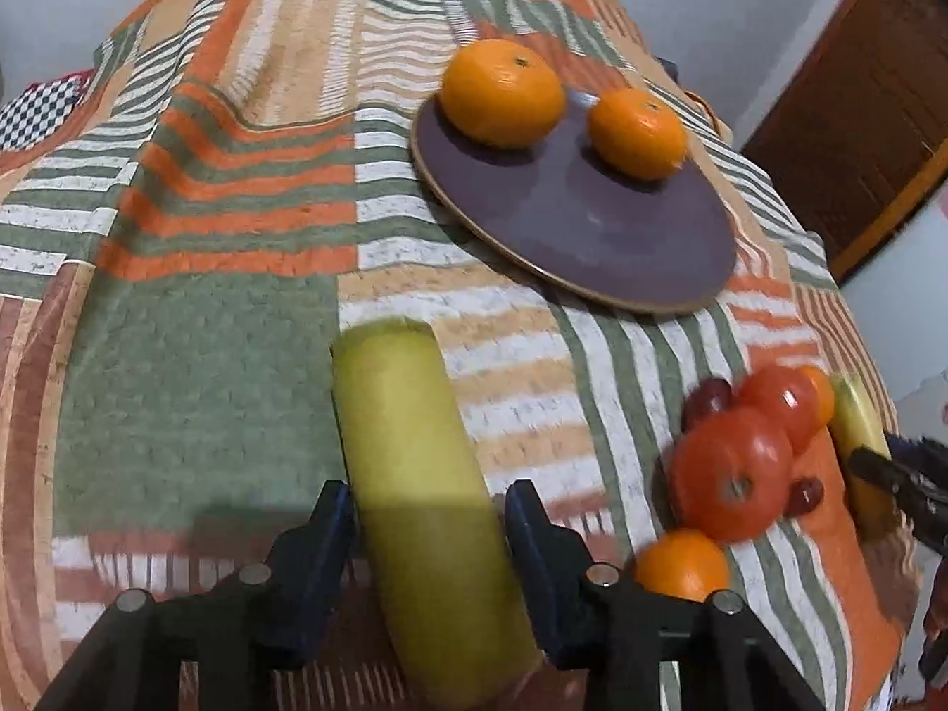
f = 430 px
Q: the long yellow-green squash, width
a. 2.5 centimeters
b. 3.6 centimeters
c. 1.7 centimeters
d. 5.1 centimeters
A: b
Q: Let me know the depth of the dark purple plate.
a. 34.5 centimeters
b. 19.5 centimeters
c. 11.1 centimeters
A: b
